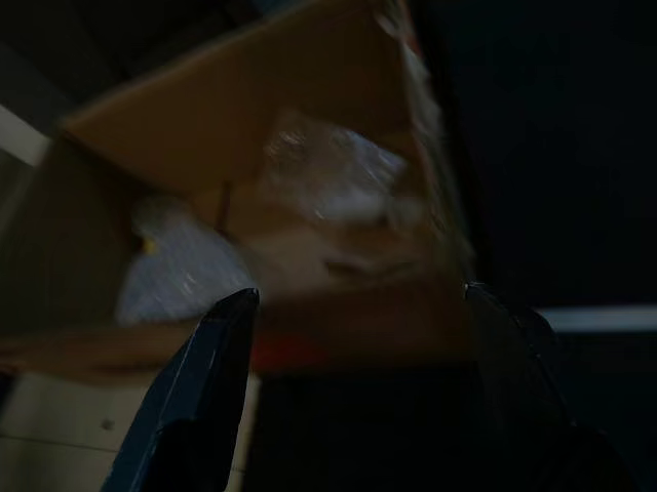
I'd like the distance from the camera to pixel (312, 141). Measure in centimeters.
34.1 centimeters from the camera.
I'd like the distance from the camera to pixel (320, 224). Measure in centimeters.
31.3 centimeters from the camera.
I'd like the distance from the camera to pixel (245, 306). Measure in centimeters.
9.9 centimeters from the camera.
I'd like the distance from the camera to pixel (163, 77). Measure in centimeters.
37.4 centimeters from the camera.
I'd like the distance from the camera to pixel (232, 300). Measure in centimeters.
9.9 centimeters from the camera.
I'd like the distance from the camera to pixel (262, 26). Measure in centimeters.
33.2 centimeters from the camera.
